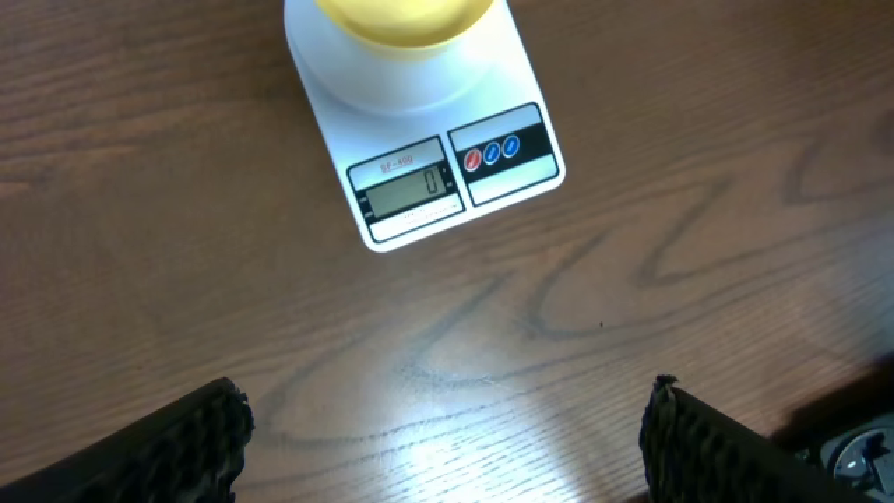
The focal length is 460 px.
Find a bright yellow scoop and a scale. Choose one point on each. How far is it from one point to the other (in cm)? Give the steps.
Bright yellow scoop: at (398, 23), depth ≈ 28.0 cm
Scale: at (436, 126), depth ≈ 30.8 cm
Offset in the image plane ≈ 6.1 cm
Depth offset = 30.8 − 28.0 = 2.8 cm
Total distance = √(offset in the image plane² + depth offset²) = √(6.1² + 2.8²) = 6.7 cm
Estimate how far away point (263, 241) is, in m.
0.317
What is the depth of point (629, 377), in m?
0.341
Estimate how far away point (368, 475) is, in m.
0.320
